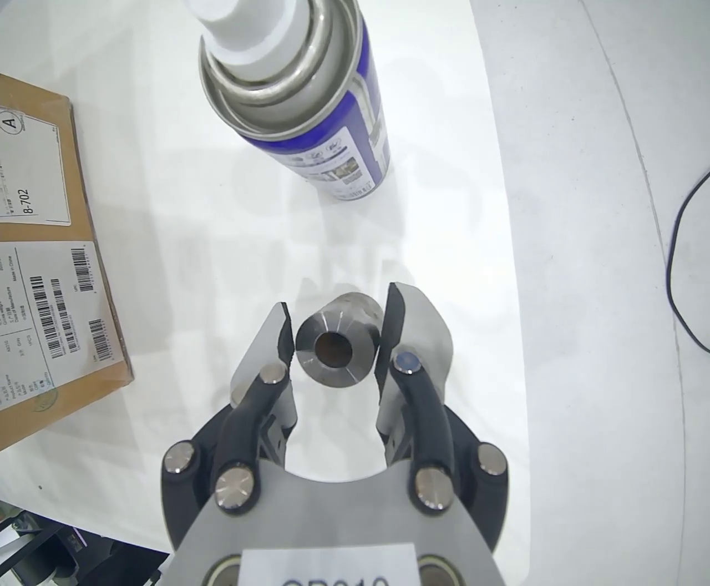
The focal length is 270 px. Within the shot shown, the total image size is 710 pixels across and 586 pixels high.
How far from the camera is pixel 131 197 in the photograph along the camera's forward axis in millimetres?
201

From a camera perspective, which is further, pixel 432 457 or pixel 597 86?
pixel 597 86

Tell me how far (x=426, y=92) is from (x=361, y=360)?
0.154 m

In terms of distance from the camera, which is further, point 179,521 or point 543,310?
point 543,310

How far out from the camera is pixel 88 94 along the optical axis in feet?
0.635

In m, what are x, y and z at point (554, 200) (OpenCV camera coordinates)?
(0.518, -0.227, 0.612)

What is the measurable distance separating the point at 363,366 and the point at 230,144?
0.171 meters

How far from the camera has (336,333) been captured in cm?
10.1

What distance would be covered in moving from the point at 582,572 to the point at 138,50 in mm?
1515

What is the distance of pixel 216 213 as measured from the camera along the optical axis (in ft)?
0.613

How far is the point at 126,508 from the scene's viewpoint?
0.290m

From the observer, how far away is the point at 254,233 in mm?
183

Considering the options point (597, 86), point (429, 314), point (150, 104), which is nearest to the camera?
point (429, 314)

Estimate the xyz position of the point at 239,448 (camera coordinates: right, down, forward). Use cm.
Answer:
(-2.5, 3.8, 6.7)

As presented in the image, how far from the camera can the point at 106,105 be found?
0.191 m

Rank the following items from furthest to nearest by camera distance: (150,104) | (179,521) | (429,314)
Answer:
1. (150,104)
2. (429,314)
3. (179,521)

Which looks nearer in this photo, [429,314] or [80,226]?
[429,314]

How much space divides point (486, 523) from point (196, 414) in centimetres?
23.5

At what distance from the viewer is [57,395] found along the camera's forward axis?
188mm

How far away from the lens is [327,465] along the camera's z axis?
20.4 cm

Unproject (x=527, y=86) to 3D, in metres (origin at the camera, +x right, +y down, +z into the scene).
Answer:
(0.443, -0.490, 0.579)

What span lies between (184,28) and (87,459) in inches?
16.66

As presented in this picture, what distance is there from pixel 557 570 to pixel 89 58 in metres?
1.492
